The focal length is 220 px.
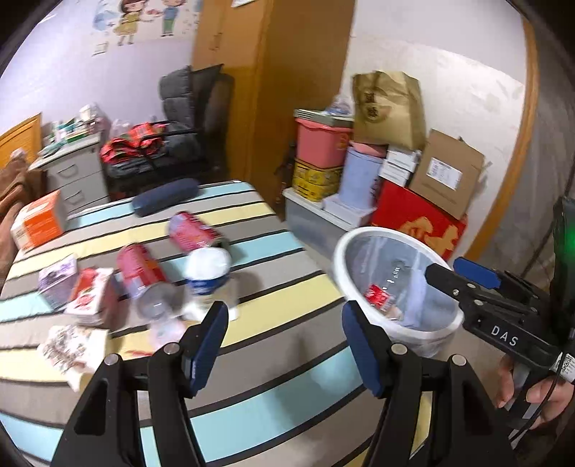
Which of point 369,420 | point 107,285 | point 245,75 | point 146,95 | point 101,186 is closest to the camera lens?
point 369,420

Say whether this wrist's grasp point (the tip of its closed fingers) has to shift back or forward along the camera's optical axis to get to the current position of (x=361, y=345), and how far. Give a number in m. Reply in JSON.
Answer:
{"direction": "back", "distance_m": 0.047}

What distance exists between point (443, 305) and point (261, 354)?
31.2 centimetres

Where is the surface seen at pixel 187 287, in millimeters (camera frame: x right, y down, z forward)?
(-116, 48, 245)

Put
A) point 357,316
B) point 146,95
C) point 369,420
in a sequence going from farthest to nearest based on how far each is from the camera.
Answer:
point 146,95 > point 369,420 > point 357,316

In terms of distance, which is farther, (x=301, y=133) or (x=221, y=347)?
(x=301, y=133)

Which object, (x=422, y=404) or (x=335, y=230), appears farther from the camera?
(x=335, y=230)

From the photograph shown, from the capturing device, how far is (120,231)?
30.1cm

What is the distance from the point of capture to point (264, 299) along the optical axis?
0.251 m

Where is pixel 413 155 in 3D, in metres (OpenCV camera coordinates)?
(0.475, -0.340, 0.664)

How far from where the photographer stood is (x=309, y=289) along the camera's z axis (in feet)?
0.891

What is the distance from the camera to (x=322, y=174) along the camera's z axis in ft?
3.075

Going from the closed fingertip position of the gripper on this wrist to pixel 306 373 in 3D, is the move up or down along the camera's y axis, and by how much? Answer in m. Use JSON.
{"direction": "down", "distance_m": 0.085}

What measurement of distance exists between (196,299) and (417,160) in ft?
2.762

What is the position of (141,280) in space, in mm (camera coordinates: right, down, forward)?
(-139, 31, 182)

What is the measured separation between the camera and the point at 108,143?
22.33 inches

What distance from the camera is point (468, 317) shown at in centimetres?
9.4

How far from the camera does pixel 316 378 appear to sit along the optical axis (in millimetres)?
183

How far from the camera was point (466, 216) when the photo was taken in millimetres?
676

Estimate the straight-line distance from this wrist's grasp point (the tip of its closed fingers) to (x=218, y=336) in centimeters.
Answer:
4.7

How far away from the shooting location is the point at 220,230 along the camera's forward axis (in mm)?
340

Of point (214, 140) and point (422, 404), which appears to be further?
point (214, 140)

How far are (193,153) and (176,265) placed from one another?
2.391 feet

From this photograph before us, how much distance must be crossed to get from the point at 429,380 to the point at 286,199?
3.561 ft

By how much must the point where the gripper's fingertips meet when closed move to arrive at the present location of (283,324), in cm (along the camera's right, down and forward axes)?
(-0.1, 4.7, 9.7)

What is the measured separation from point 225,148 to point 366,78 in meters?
0.691

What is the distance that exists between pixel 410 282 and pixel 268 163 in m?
0.803
